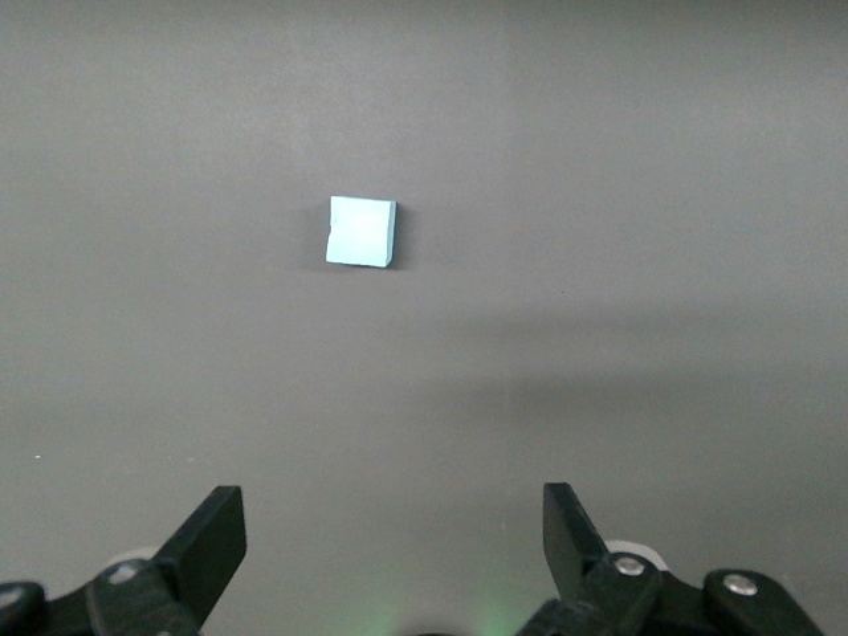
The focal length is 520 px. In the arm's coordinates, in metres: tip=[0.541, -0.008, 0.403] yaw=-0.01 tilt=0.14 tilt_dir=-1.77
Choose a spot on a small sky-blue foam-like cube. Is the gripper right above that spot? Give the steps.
Small sky-blue foam-like cube: at (361, 239)
Going straight down, the gripper lands at: (428, 298)
Error right in the picture ≈ -0.065 m
Error up in the picture ≈ 0.068 m
Picture right, in the arm's axes = (cos(yaw), sin(yaw)) = (cos(-0.01), sin(-0.01)) = (1.000, -0.010)
Picture up, in the arm's axes = (-sin(yaw), cos(yaw)) = (0.010, 1.000)
Move = error right × picture right + error up × picture up = -0.065 × (1.000, -0.010) + 0.068 × (0.010, 1.000) = (-0.064, 0.069) m
Goal = tip + move = (0.541, -0.008) + (-0.064, 0.069) = (0.477, 0.061) m
Length of the move = √((-0.064)² + 0.069²) = 0.094 m
Lined up (within 0.02 m)? 0.094 ≥ 0.02, so no
